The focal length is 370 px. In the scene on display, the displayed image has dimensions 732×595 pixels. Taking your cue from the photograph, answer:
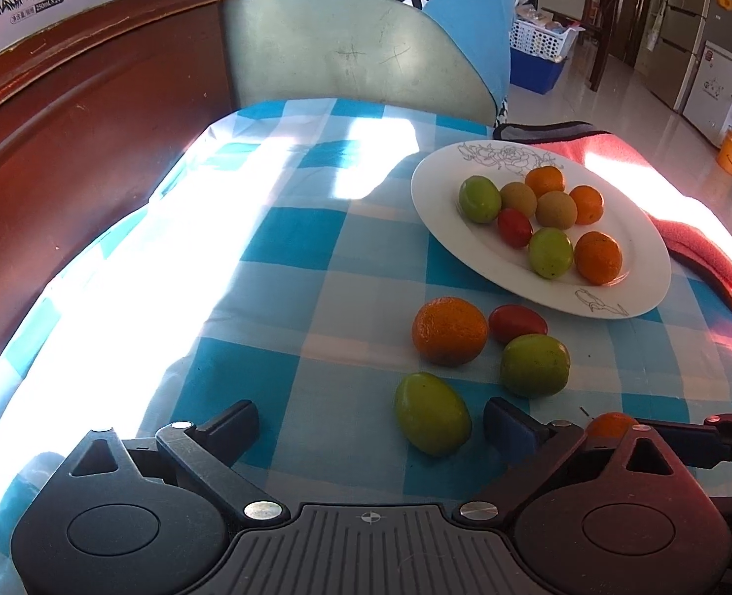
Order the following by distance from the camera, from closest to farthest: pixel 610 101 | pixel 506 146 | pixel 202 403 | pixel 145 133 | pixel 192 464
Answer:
pixel 192 464 → pixel 202 403 → pixel 145 133 → pixel 506 146 → pixel 610 101

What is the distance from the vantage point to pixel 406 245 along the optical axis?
8.86 inches

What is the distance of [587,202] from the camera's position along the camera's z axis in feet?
0.74

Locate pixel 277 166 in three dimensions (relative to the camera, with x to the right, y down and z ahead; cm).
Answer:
(-7.6, -11.2, 29.5)

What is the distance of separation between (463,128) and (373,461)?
1.109 feet

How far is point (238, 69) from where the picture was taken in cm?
36.2

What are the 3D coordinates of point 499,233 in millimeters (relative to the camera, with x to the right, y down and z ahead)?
(87, -43, 227)

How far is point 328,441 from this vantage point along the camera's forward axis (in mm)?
149

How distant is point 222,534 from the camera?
48 mm

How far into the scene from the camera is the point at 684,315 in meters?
0.19

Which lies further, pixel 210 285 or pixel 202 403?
pixel 210 285

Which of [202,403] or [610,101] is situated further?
[610,101]

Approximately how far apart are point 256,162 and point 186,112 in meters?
0.10

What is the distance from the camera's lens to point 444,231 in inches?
8.38

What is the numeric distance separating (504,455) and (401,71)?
37.5cm

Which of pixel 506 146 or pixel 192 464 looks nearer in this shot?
pixel 192 464

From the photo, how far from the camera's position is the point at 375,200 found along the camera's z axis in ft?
0.84

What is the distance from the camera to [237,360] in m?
0.17

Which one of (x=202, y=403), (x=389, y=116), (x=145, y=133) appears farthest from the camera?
(x=389, y=116)

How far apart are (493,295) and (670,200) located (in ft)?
0.79

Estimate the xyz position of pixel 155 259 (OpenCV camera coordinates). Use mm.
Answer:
(-146, -27, 224)

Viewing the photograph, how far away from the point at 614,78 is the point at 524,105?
1.81m

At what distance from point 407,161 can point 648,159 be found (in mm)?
1493
